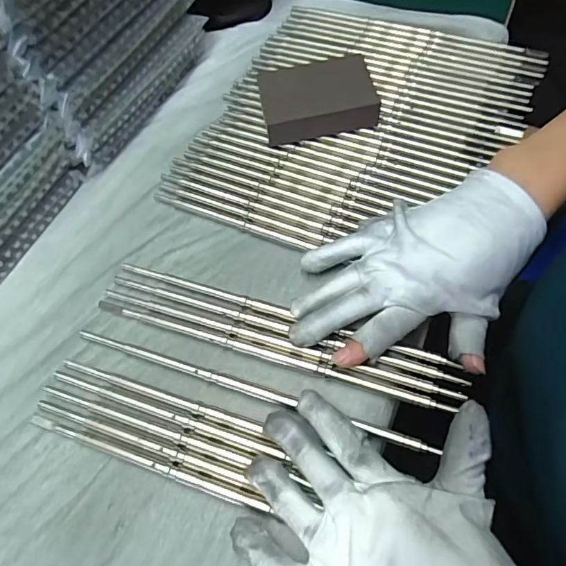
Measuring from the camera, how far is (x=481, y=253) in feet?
0.865

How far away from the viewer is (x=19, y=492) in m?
0.281

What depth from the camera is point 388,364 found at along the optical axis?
29.3 centimetres

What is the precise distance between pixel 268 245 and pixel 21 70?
8.41 inches

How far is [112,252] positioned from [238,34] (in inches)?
11.14

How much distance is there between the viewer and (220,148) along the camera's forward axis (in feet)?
1.327

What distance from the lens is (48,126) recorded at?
0.351 metres

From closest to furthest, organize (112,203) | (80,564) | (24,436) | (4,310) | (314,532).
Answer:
(314,532) → (80,564) → (24,436) → (4,310) → (112,203)

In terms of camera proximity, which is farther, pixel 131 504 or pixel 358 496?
pixel 131 504

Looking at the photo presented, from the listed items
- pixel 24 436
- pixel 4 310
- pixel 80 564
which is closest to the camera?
pixel 80 564

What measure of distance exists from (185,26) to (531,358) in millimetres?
410

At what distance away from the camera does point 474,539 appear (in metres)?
0.207

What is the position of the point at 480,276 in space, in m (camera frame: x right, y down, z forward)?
(0.116, -0.004, 0.264)

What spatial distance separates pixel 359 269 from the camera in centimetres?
30.2

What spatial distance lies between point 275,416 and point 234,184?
20.2cm

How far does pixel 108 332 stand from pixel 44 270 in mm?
86

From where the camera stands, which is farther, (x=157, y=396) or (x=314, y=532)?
(x=157, y=396)

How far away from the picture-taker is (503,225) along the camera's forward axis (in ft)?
0.872

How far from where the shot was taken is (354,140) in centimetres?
39.0

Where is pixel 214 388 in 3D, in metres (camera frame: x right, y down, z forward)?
(-0.046, 0.071, 0.301)

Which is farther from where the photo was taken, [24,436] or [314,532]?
[24,436]

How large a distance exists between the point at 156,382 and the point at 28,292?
13.8 centimetres

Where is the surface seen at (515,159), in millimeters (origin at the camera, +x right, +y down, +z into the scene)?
(146, -78, 281)
